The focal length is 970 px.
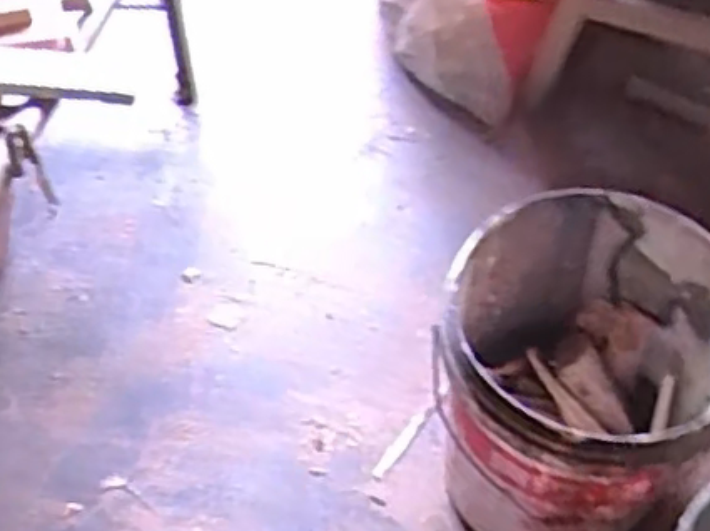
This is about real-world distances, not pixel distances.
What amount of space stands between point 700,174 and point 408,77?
0.524 m

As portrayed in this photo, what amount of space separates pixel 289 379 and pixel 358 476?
18.2 cm

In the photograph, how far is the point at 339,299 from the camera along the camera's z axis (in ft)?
4.841

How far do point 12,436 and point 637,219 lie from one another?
880 millimetres

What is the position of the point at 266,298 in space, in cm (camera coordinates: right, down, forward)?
(-13.6, 5.0, 148.1)

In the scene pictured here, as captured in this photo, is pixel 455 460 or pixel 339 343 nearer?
pixel 455 460

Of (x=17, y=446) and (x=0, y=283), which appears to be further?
(x=0, y=283)

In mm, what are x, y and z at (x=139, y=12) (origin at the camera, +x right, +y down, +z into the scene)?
(-365, -428, 1646)

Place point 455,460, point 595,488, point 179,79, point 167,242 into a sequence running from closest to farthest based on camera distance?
1. point 595,488
2. point 455,460
3. point 167,242
4. point 179,79

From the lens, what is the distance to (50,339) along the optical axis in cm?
144.4

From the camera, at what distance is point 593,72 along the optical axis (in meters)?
1.712

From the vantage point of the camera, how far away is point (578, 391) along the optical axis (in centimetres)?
115.6

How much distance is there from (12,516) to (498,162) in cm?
87.5

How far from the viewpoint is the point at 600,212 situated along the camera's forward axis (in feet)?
3.487

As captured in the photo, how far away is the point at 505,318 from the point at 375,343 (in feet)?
0.880

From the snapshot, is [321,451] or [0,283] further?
[0,283]

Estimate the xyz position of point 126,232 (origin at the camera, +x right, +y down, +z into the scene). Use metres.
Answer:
(-0.377, -0.054, 1.592)

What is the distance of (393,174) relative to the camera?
161.7 cm

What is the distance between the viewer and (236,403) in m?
1.339

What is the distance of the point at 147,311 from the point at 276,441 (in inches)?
12.46

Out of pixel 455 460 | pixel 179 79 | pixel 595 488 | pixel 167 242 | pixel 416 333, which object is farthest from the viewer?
pixel 179 79

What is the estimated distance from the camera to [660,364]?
1.147 metres

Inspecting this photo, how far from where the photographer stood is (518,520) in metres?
1.108
